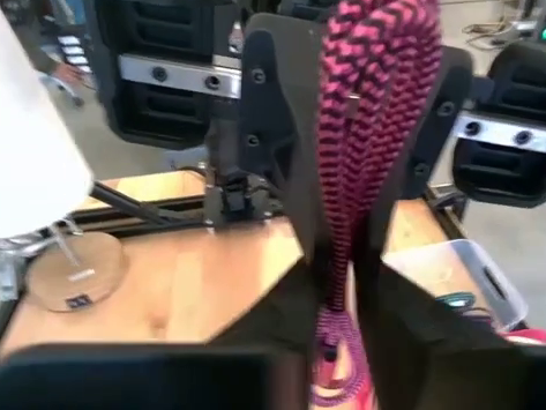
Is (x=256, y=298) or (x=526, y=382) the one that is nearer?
(x=526, y=382)

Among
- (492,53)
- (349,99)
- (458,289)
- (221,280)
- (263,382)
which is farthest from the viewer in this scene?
(492,53)

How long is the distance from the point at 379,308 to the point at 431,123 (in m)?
0.08

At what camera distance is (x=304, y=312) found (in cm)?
6.8

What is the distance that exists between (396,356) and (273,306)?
2.5 centimetres

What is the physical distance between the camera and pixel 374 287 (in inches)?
3.18

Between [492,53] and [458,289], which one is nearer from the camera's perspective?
[458,289]

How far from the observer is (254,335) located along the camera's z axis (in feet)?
0.20

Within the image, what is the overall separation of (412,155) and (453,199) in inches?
23.74

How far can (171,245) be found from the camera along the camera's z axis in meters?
0.70

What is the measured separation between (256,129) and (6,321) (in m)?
0.65

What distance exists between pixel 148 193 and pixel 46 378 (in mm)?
811

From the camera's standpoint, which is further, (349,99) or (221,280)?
(221,280)

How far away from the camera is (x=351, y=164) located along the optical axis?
0.283ft

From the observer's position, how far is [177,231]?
72.9 centimetres

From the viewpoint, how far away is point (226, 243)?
692mm

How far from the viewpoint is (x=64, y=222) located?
666 millimetres

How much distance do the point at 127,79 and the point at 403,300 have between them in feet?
0.44

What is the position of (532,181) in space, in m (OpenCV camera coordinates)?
(0.114, -0.010, 0.154)

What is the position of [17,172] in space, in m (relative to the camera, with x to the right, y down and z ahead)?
(-0.294, -0.037, 0.457)

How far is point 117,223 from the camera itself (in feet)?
2.41

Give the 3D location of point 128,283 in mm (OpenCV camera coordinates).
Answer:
(-238, 131, 644)

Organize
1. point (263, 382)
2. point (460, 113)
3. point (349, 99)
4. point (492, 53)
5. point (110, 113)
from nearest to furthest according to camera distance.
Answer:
1. point (263, 382)
2. point (349, 99)
3. point (460, 113)
4. point (110, 113)
5. point (492, 53)
